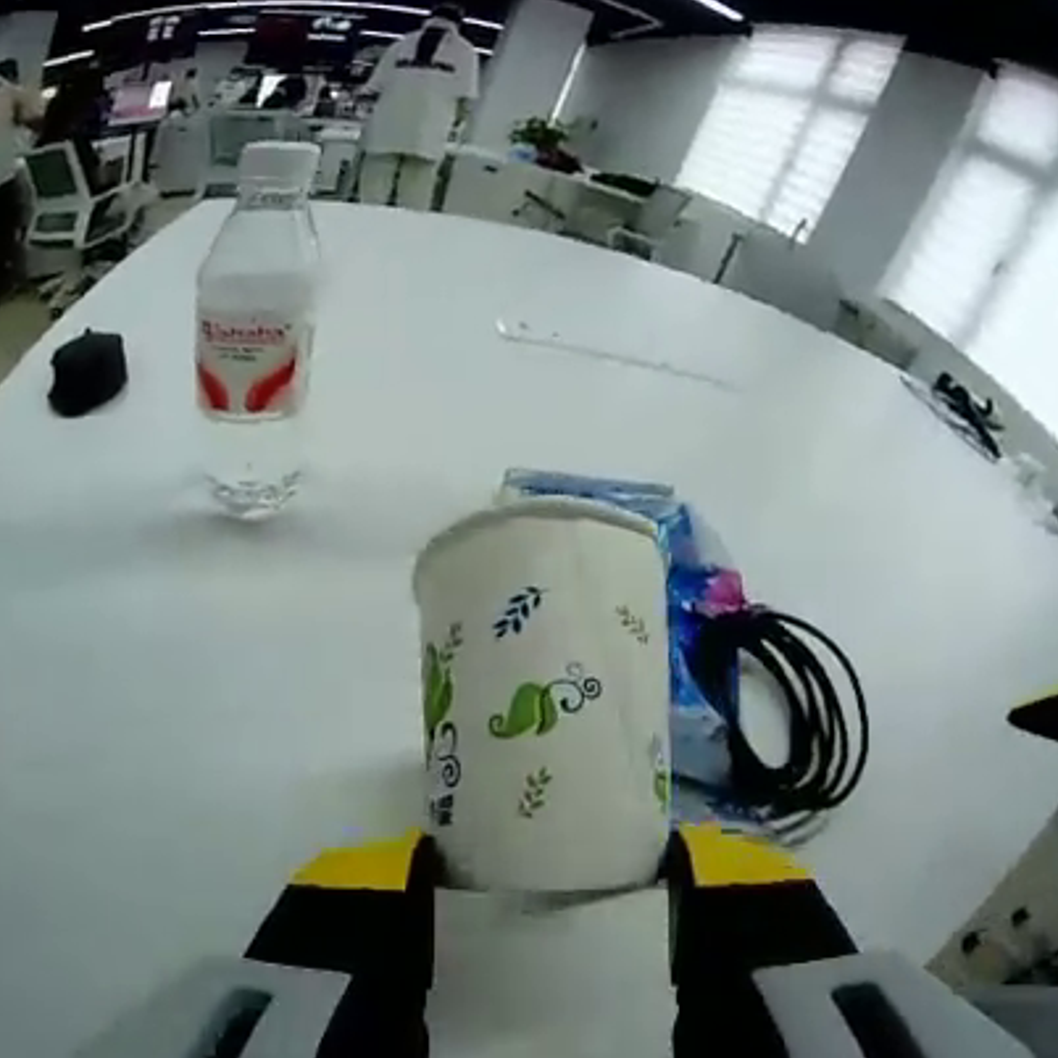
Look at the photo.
Q1. A list of the two items meant to run from right to left was accidentally written left to right. Which item heads that mistaken list, the plastic bottle at 259,277 or the paper cup?
A: the plastic bottle
B: the paper cup
A1. A

Q2. Dragging both straight at the camera, does the paper cup reach it after the plastic bottle at 259,277?
A: yes
B: no
A2. B

Q3. Suppose the image is mirrored so that its top and bottom trade places. Is the plastic bottle at 259,277 then on the right or left side?
A: right
B: left
A3. B

